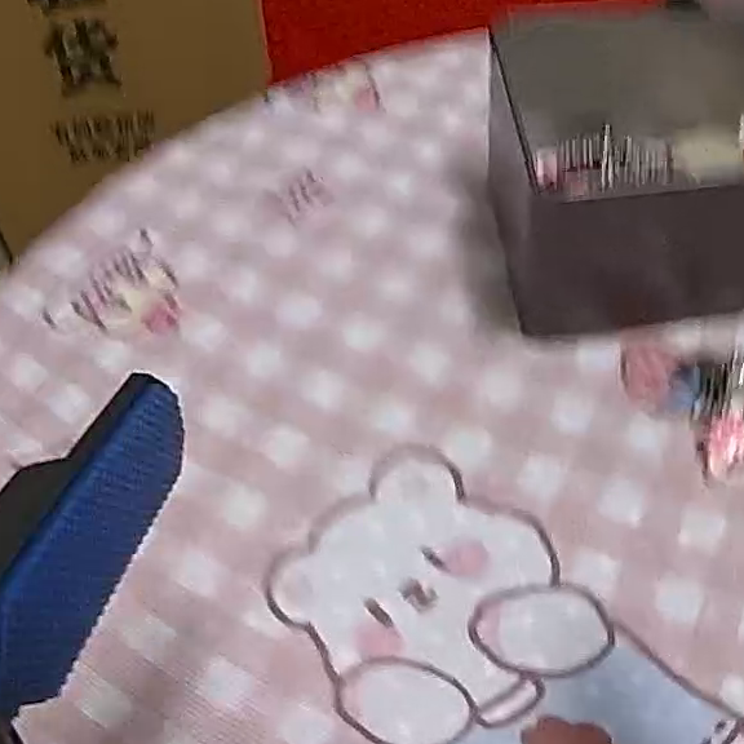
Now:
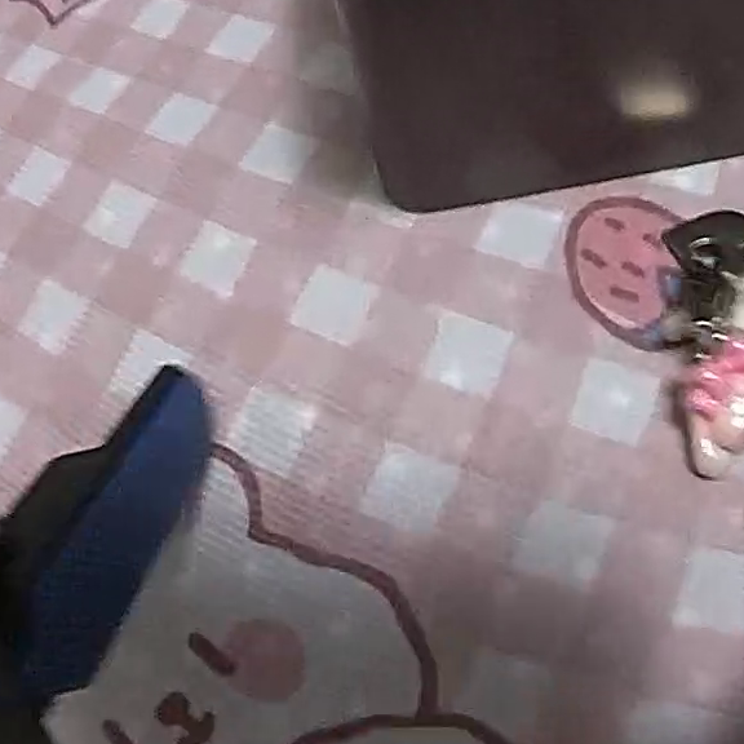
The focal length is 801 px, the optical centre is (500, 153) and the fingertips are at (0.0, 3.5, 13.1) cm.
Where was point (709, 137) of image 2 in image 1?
[697, 308]
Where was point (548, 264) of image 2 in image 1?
[611, 372]
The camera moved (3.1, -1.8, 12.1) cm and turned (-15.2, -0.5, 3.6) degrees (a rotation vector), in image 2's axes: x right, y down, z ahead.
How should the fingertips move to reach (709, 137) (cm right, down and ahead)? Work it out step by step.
In image 1: (697, 308)
Lens distortion: too large to triangulate
Depth ≈ 13.8 cm
Right of the camera = (x − centre x) × depth / focal length = (709 − 500) × 13.8 / 801 = 3.6 cm
Down from the camera = (y − centre y) × depth / focal length = (137 − 153) × 13.8 / 801 = -0.3 cm
Offset = (right, down, depth) − fingertips = (3.6, -0.3, 13.8) − (0.0, 3.5, 13.1) = (3.6, -3.8, 0.7) cm
Between the fingers? no
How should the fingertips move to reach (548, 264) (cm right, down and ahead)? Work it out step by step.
In image 1: (611, 372)
Lens distortion: too large to triangulate
Depth ≈ 13.2 cm
Right of the camera = (x − centre x) × depth / focal length = (548 − 500) × 13.2 / 801 = 0.8 cm
Down from the camera = (y − centre y) × depth / focal length = (264 − 153) × 13.2 / 801 = 1.8 cm
Offset = (right, down, depth) − fingertips = (0.8, 1.8, 13.2) − (0.0, 3.5, 13.1) = (0.8, -1.7, 0.1) cm
Between the fingers? maybe
